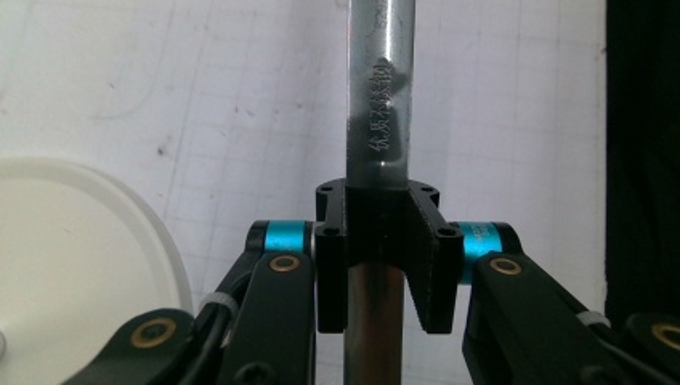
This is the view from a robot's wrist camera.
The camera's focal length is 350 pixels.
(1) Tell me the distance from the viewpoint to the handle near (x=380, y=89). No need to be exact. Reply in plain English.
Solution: In this image, the depth of the handle near (x=380, y=89) is roughly 0.10 m.
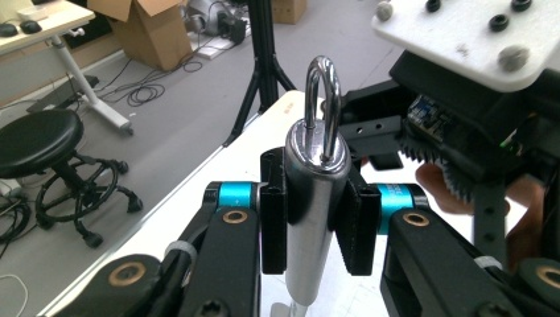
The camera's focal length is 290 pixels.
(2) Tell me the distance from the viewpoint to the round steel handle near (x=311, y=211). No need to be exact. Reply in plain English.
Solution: In this image, the depth of the round steel handle near (x=311, y=211) is roughly 0.09 m.
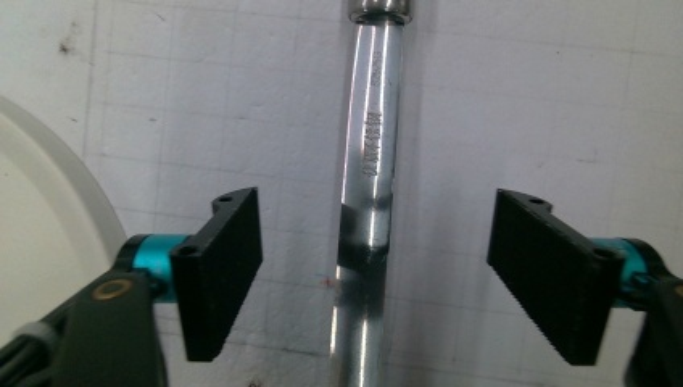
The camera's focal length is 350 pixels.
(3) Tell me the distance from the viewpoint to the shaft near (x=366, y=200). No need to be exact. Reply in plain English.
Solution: In this image, the depth of the shaft near (x=366, y=200) is roughly 0.12 m.
